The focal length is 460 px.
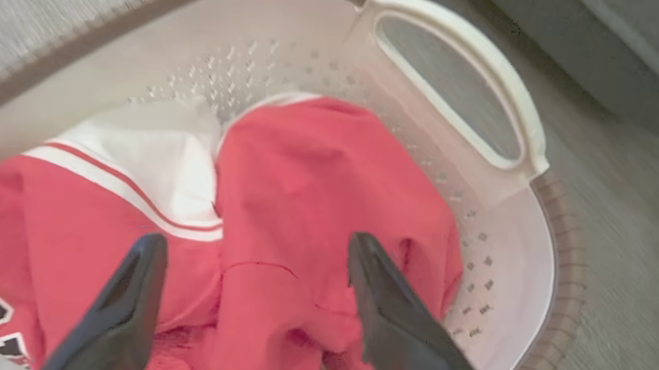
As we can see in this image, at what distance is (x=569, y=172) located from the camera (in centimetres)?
41.9

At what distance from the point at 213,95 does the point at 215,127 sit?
2.2 cm

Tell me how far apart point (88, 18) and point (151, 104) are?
0.193 m

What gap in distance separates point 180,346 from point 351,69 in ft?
0.562

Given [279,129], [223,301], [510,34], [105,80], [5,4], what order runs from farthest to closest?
[510,34] → [5,4] → [279,129] → [105,80] → [223,301]

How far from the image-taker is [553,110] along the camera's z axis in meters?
0.433

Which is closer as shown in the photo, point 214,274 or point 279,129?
point 214,274

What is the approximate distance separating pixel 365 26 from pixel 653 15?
7.15 inches

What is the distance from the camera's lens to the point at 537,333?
0.192 m

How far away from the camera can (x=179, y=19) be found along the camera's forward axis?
0.218 meters

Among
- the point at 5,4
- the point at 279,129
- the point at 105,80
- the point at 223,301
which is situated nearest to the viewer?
the point at 223,301

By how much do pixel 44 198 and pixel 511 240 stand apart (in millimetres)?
218

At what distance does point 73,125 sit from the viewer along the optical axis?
211mm

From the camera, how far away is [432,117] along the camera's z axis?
0.244 metres

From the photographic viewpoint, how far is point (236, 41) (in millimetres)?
251

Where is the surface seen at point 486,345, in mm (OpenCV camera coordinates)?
(70, 72, 212)

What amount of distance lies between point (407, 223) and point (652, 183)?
33.6 cm

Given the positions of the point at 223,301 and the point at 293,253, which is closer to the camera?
the point at 223,301

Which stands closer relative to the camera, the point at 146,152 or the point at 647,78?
the point at 146,152

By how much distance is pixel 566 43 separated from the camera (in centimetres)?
34.8

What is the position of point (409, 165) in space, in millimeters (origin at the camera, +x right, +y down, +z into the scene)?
(40, -10, 238)

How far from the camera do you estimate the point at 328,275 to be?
23.1 cm

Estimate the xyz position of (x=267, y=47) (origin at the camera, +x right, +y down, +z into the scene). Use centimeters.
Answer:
(-3.7, -8.0, 26.4)
